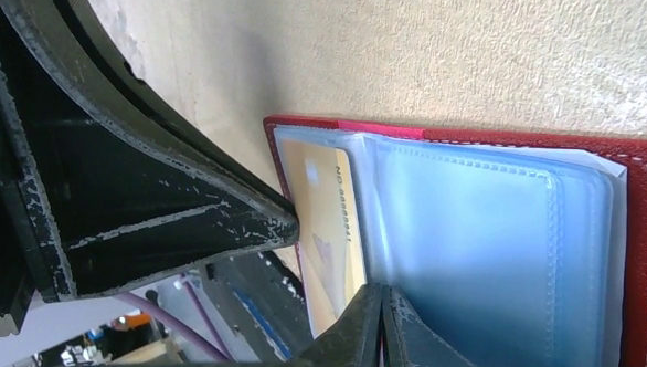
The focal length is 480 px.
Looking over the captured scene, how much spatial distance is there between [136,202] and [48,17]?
0.199 ft

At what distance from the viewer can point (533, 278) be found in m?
0.10

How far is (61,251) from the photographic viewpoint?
0.15 metres

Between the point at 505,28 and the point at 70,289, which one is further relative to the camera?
the point at 70,289

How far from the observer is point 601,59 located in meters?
0.08

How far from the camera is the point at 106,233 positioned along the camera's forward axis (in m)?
0.16

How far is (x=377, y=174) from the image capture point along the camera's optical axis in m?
0.14

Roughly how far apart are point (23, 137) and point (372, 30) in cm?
9.4

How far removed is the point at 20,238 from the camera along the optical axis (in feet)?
0.49

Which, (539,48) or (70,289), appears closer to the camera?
(539,48)

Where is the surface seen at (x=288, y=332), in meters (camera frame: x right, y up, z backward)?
(-0.019, -0.085, -0.273)

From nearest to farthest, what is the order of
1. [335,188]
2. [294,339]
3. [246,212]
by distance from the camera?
[335,188] → [246,212] → [294,339]

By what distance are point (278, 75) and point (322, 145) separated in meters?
0.04

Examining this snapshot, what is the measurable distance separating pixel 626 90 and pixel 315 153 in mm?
105

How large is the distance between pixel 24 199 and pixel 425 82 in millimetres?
113

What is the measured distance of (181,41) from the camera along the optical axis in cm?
27.1

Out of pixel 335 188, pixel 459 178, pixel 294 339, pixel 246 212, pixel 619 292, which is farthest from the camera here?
pixel 294 339

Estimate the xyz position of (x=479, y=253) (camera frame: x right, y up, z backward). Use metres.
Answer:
(0.037, -0.016, -0.108)

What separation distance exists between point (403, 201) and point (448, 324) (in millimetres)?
36

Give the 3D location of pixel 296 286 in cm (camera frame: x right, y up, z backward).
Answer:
(-1.3, -5.2, -24.2)

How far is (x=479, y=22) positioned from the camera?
0.317 feet

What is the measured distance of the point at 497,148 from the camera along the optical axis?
0.10 m

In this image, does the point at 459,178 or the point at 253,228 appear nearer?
the point at 459,178
